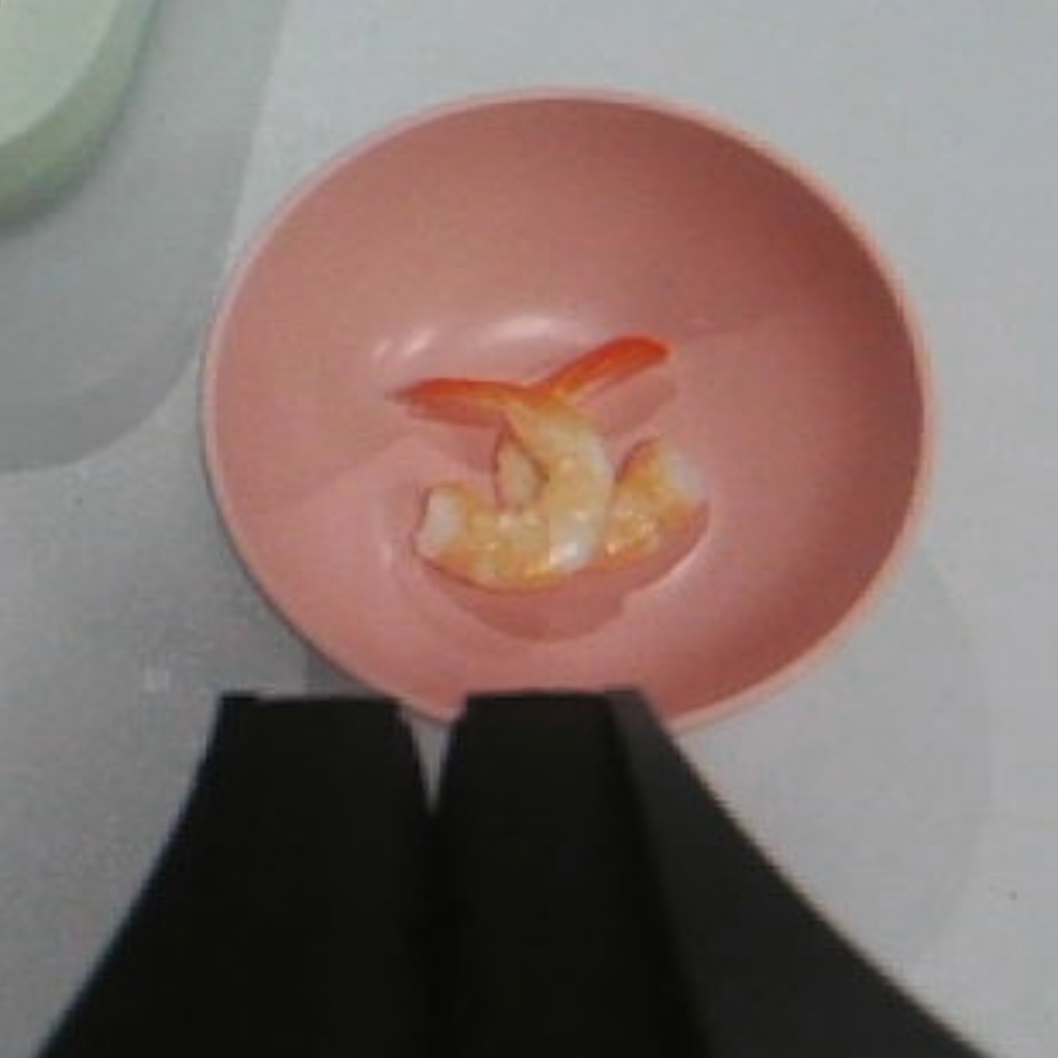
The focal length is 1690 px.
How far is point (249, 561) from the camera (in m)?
0.299
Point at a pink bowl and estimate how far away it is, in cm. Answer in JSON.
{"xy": [492, 235], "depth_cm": 36.2}
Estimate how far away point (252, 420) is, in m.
0.326
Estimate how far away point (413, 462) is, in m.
0.360
